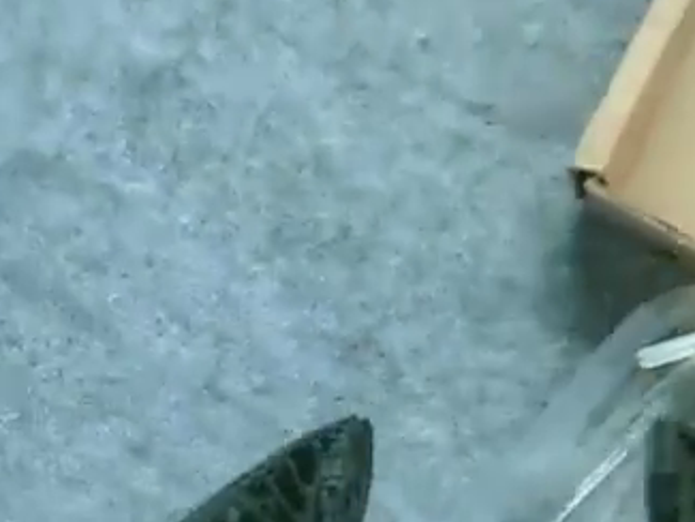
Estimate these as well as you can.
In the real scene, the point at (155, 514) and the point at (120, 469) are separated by 1.3 cm, point to point.
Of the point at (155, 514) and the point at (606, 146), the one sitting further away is the point at (155, 514).
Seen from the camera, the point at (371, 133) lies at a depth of 21.1 cm.
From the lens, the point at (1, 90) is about 23.7 cm away.
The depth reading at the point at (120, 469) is 22.1 cm.
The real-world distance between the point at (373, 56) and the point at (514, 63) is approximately 3.1 cm.
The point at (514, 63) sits 20.3 cm from the camera.
